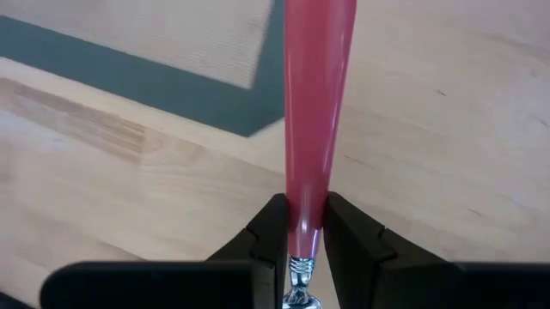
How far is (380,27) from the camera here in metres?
0.145

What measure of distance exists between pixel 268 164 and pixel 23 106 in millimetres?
186

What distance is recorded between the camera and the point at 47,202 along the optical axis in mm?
220

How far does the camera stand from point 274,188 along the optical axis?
179mm

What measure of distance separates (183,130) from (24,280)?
21.8 centimetres

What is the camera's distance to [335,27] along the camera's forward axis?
7.7 centimetres

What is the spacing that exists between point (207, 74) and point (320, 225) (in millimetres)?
116

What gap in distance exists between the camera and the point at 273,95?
16.4 centimetres

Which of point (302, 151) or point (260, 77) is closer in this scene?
point (302, 151)

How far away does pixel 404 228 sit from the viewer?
0.168 meters

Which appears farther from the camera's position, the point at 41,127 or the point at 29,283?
the point at 29,283

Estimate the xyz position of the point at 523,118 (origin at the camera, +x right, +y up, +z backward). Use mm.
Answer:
(127, 19, -142)

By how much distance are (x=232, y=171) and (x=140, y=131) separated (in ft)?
0.226

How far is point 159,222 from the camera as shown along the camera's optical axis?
8.01 inches

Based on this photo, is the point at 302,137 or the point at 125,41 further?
the point at 125,41

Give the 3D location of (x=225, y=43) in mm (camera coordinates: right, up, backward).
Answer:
(-30, 66, -163)

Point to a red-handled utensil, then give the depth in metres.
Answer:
(314, 102), 0.085 metres

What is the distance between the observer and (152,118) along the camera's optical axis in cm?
18.4
